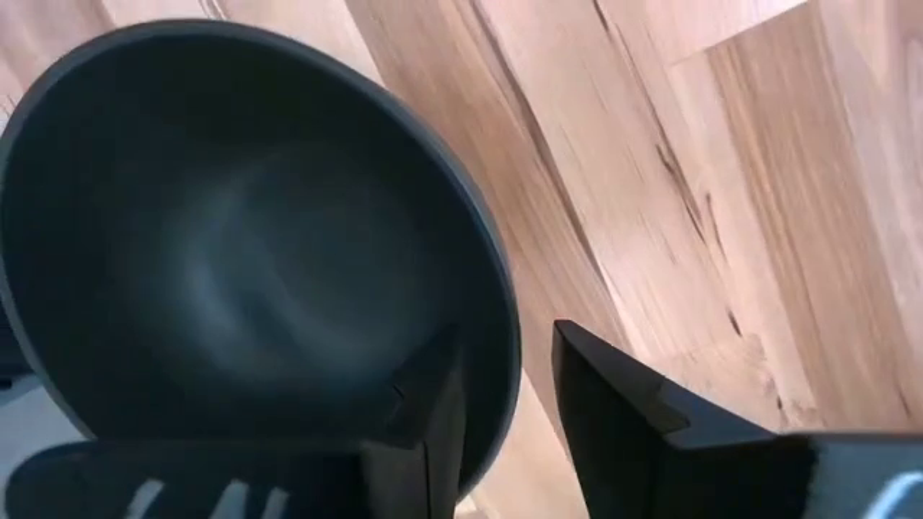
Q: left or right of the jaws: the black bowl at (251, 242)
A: left
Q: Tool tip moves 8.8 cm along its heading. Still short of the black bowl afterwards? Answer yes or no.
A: no
